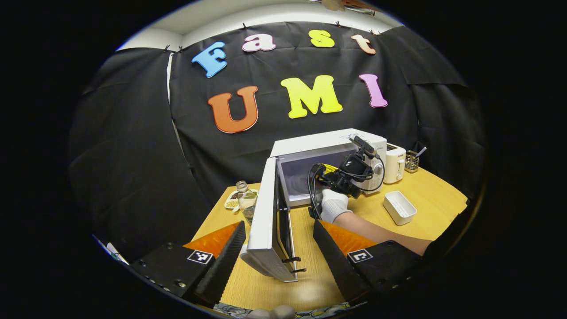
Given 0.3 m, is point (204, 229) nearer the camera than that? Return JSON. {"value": false}
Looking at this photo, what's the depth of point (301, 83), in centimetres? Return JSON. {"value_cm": 70.2}
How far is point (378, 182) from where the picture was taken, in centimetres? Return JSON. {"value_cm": 42.0}
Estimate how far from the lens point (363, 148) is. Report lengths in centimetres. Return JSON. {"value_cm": 31.4}
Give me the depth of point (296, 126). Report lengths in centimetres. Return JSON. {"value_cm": 77.5}
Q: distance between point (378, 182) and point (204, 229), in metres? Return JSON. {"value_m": 0.672}
